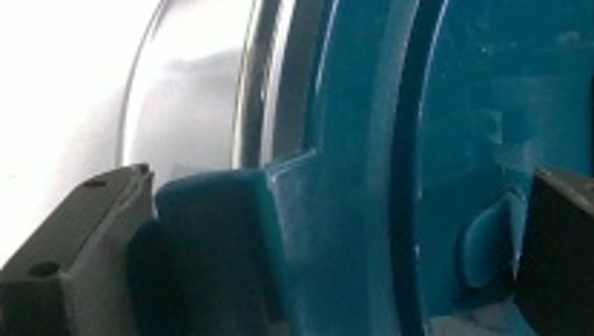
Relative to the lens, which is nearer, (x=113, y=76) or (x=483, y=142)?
(x=483, y=142)

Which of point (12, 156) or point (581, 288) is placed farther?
point (12, 156)

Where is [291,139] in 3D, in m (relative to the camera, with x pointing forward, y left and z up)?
(0.083, 0.001, 0.004)

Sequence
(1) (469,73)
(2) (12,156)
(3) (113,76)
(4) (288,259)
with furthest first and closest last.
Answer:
(3) (113,76)
(2) (12,156)
(1) (469,73)
(4) (288,259)

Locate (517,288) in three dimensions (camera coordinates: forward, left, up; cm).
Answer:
(11.2, -4.1, -2.2)

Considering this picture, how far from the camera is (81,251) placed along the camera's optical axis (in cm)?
7.6

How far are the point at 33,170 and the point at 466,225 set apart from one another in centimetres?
9.6

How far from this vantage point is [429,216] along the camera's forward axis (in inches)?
3.93

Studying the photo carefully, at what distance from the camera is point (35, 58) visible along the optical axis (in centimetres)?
15.1

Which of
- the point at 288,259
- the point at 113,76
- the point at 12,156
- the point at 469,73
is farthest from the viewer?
the point at 113,76

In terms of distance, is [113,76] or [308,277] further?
[113,76]

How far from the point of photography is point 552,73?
0.480 ft

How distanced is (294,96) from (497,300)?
0.208ft

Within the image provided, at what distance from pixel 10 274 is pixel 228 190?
2.7cm

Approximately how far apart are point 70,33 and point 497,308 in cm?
12.0

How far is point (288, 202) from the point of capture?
0.254 ft

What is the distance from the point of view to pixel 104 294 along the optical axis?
0.080 metres

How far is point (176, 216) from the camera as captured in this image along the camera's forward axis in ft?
0.277

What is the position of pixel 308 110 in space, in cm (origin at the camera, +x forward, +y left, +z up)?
(8.3, -0.2, 0.7)

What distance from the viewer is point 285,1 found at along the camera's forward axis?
0.088 metres

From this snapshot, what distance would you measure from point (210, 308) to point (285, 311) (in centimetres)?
1.3

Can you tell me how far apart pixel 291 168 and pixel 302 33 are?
0.76 inches

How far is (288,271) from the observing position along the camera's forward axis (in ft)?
0.252
